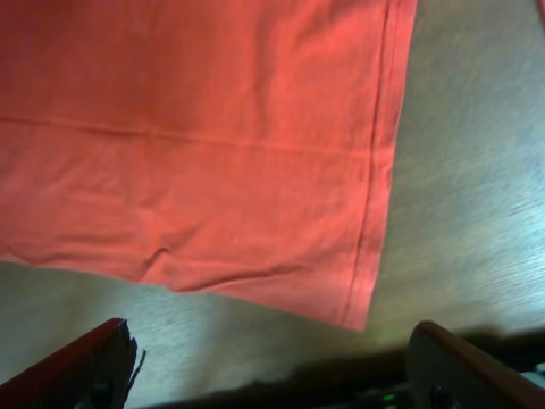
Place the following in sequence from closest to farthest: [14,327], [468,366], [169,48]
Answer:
[468,366] < [169,48] < [14,327]

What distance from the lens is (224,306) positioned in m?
0.30

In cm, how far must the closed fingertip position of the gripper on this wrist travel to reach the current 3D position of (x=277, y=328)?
21.2

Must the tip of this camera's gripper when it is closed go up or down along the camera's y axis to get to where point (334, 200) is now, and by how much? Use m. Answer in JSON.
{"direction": "up", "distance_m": 0.037}

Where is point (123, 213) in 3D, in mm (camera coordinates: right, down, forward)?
(-117, 7, 288)

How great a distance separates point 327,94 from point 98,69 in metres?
0.16

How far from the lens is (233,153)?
0.824 feet

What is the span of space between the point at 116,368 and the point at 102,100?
22.3 cm

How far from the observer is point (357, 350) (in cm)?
28.7

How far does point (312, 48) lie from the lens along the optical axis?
21.7cm

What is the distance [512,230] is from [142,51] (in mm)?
264

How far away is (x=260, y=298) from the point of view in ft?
0.94

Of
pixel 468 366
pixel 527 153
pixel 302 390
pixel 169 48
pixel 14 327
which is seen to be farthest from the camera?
pixel 14 327

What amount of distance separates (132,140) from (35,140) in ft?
0.28

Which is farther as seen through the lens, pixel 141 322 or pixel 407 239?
pixel 141 322

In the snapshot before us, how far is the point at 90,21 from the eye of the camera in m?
0.24

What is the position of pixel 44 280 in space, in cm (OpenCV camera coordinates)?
(-20.9, 6.9, 33.4)

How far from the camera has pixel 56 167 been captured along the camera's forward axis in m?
0.29

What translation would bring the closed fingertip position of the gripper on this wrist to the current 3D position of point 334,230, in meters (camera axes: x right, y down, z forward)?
(0.043, -0.017, 0.160)

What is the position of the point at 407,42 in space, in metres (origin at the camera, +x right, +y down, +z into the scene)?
(0.075, -0.091, 0.205)

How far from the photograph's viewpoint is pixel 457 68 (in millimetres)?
205

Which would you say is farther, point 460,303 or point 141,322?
point 141,322

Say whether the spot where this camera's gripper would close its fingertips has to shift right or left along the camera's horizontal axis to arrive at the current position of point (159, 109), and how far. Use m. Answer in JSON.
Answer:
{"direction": "left", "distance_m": 0.077}

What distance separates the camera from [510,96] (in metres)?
0.20

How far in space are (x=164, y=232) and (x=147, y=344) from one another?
121mm

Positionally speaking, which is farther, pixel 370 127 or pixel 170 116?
pixel 170 116

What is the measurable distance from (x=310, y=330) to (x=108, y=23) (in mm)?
263
